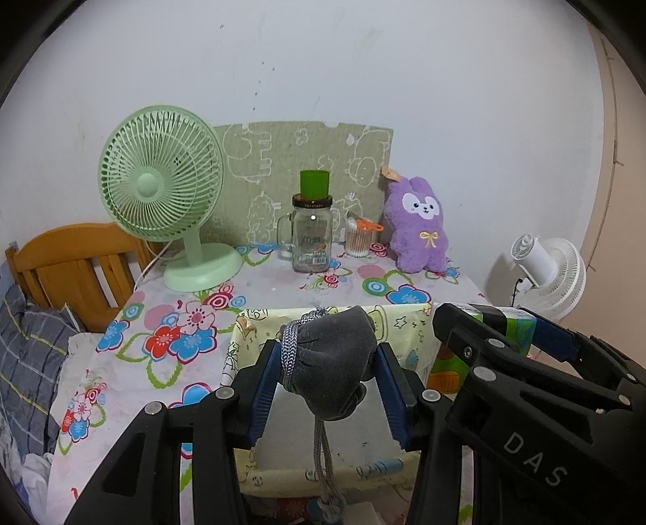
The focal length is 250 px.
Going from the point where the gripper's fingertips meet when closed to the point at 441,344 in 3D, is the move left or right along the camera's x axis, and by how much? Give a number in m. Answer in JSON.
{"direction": "right", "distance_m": 0.061}

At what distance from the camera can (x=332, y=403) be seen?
0.340ft

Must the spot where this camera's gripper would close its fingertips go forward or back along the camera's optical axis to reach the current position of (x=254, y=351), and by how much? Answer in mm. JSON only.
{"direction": "forward", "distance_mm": 101}

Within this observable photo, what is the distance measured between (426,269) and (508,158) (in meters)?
0.460

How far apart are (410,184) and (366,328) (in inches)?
19.53

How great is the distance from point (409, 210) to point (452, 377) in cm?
42.3

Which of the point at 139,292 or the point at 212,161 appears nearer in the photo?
the point at 212,161

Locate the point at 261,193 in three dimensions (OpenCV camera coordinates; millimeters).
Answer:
(-143, -198, 515)

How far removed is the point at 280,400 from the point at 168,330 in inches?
8.52

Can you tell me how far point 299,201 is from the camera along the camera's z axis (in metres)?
0.402

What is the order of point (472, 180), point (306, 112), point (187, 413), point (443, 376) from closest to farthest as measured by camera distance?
point (187, 413) < point (443, 376) < point (306, 112) < point (472, 180)

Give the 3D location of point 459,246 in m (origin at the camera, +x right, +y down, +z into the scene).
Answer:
(0.395, -0.107, 0.655)

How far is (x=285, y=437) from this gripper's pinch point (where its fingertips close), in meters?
0.145

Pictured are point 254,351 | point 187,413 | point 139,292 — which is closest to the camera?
point 187,413

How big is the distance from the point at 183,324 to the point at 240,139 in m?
0.384

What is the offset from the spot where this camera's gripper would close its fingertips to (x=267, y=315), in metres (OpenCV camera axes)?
(-0.054, -0.004, 0.096)

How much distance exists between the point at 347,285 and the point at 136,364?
14.61 inches

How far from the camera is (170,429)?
0.184 ft

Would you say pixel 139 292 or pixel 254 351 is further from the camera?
pixel 139 292

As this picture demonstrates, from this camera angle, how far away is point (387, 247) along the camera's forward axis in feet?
1.901

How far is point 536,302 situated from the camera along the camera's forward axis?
21.25 inches

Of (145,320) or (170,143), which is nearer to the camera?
(170,143)

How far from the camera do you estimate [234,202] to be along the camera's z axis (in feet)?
1.694

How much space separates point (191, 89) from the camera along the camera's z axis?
1.147 feet

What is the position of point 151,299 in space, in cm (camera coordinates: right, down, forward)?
(-32.2, 3.2, 37.7)

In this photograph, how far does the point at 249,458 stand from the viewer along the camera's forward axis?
153 mm

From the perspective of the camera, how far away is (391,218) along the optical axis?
0.502 m
